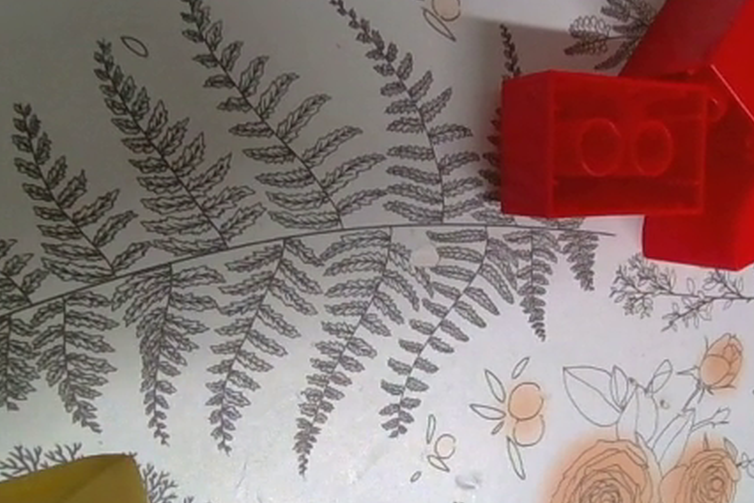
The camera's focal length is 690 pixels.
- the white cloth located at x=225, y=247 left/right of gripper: left
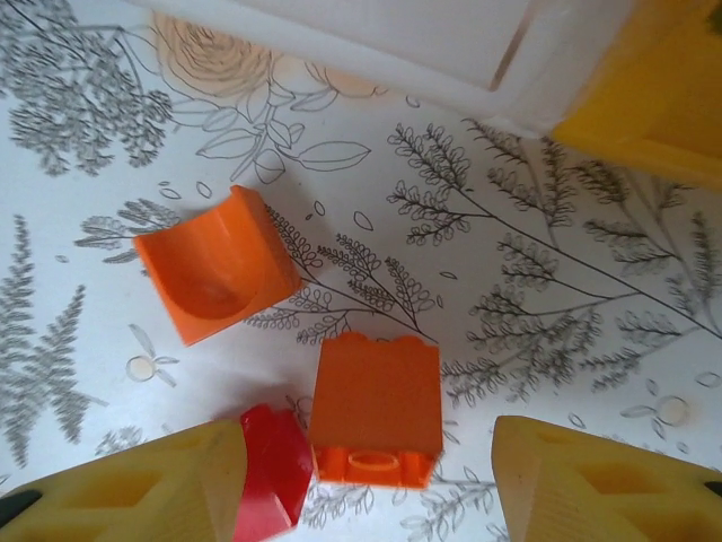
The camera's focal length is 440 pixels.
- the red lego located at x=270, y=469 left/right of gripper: left
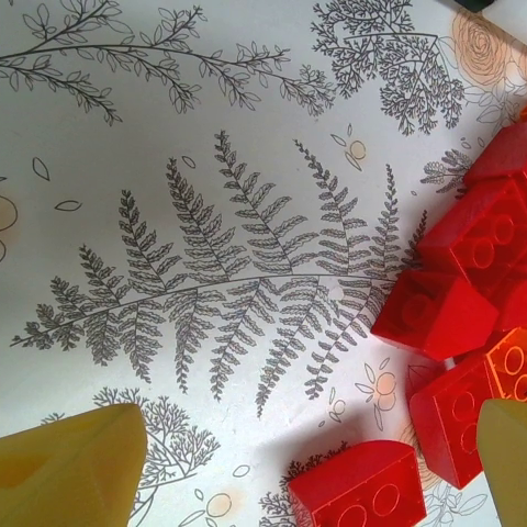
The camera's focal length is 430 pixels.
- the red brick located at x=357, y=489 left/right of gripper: right
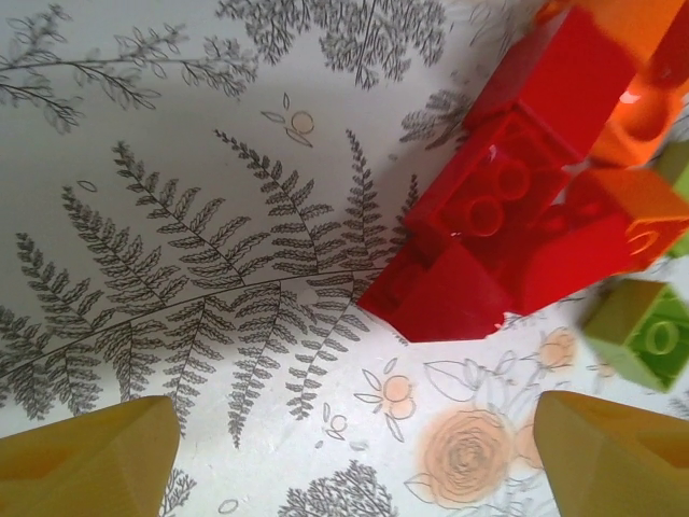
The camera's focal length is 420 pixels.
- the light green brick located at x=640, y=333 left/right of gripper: right
